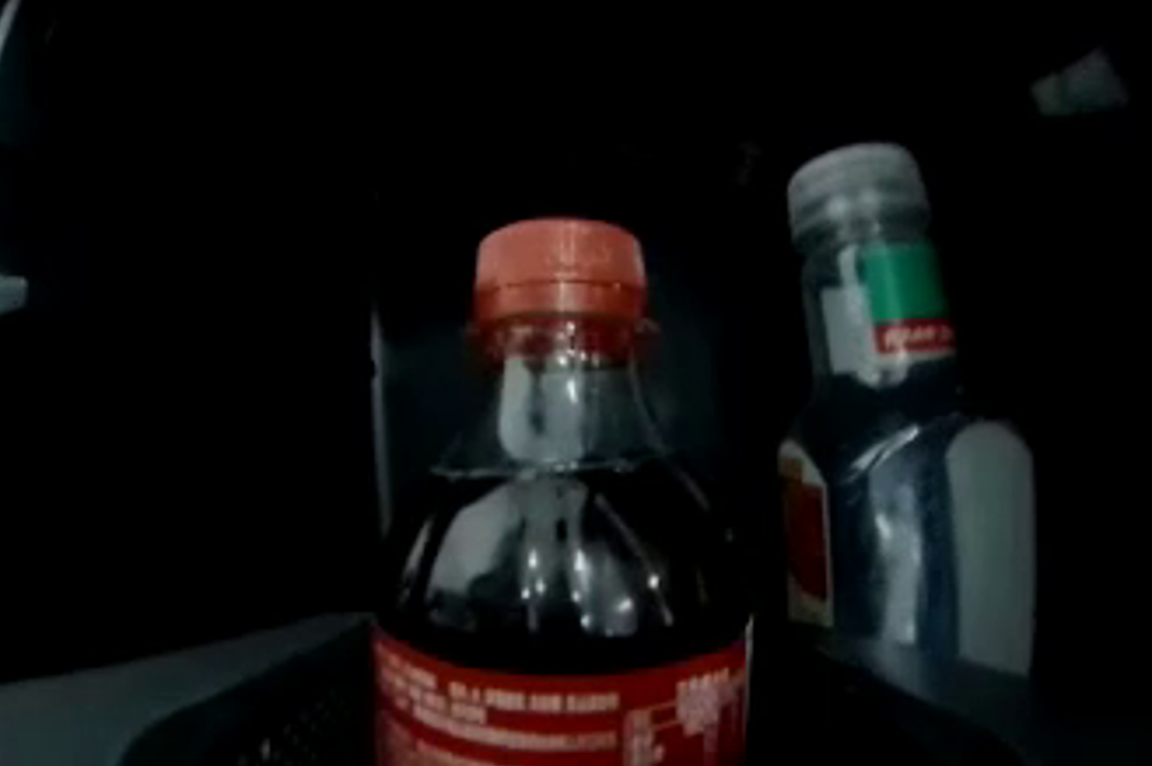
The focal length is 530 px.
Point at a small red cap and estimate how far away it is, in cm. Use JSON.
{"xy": [533, 267], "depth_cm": 7.4}
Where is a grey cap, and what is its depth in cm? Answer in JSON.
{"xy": [845, 187], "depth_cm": 13.2}
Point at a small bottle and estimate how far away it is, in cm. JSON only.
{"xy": [558, 613], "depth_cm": 5.7}
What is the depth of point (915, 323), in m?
0.12
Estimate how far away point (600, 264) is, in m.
0.07
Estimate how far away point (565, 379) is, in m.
0.07
